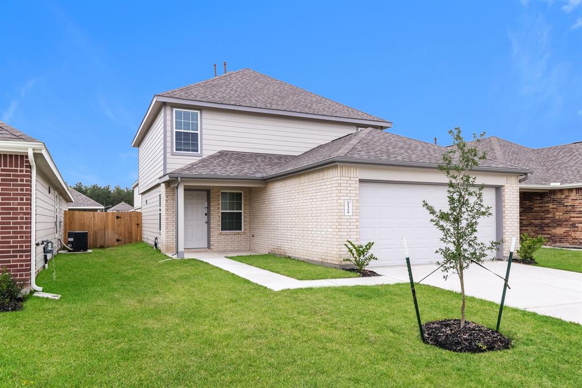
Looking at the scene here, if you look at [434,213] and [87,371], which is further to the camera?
[434,213]

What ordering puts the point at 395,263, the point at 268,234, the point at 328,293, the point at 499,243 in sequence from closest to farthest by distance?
the point at 499,243 → the point at 328,293 → the point at 395,263 → the point at 268,234

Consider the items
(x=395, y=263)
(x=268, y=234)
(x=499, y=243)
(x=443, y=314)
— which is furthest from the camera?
(x=268, y=234)

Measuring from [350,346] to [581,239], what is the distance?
16.1 m

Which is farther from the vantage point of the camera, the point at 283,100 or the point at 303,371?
the point at 283,100

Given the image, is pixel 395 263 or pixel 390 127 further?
pixel 390 127

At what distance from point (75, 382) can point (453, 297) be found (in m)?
5.67

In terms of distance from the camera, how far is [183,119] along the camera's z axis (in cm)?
1498

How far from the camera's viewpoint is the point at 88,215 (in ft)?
63.5

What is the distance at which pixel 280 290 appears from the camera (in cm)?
741

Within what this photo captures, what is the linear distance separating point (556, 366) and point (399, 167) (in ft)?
24.4

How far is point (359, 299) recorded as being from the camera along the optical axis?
6.77m

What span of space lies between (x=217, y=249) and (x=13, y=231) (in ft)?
28.1

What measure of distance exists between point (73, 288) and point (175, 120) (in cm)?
806

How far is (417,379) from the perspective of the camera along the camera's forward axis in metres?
3.70

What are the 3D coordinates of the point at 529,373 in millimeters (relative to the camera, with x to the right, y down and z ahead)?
(2289, 1717, 3881)

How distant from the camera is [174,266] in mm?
11219

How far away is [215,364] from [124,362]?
3.04 feet

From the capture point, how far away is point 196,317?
5746mm

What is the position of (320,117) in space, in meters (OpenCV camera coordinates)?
(1.22, -3.17, 16.83)

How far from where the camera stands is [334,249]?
405 inches

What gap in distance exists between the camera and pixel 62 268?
37.6 ft

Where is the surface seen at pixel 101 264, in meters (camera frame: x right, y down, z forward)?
(-5.82, 2.15, 12.44)
